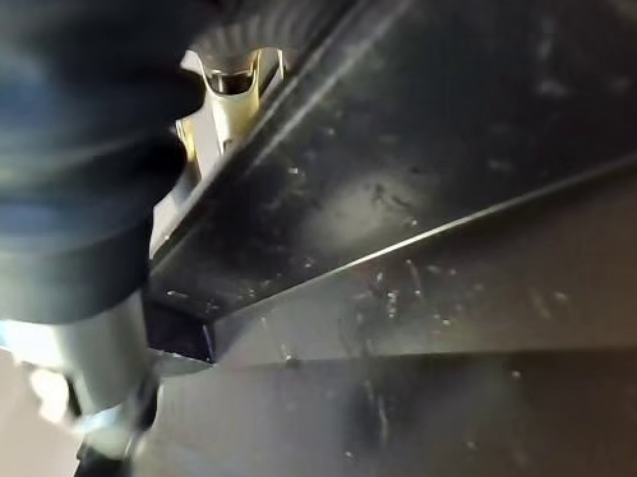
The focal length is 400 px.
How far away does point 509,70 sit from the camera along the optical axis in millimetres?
87

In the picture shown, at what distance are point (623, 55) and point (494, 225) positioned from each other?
0.045 meters

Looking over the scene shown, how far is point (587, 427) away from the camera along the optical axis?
0.092 meters

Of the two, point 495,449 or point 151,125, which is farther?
point 495,449

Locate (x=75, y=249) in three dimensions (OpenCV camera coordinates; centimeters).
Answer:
(-5.5, 0.2, 8.6)

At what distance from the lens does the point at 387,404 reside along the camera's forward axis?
0.118 m

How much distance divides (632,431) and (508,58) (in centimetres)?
7.9

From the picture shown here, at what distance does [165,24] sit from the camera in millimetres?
61

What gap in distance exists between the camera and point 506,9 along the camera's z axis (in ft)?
0.267

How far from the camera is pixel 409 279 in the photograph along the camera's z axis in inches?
4.96

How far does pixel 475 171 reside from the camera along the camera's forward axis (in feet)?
0.354

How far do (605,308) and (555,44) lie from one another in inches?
2.08

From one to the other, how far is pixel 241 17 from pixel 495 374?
0.095 metres

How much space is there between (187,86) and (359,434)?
0.360 ft

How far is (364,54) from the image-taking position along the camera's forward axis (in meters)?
0.088

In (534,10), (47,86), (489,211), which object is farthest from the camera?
(489,211)

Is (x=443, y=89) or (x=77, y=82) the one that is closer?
(x=77, y=82)

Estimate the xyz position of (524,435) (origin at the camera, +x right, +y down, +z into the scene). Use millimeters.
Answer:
(44, 43, 93)

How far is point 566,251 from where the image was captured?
0.097m

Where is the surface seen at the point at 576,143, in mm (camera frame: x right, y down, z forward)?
(57, -21, 97)

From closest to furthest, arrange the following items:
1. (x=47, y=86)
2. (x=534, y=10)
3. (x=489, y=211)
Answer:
(x=47, y=86), (x=534, y=10), (x=489, y=211)
